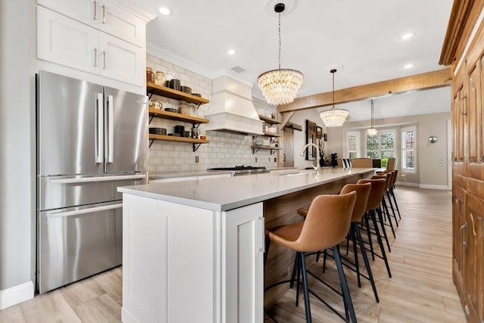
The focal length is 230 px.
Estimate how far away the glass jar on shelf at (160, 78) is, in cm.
318.0
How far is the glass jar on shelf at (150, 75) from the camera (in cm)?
299.8
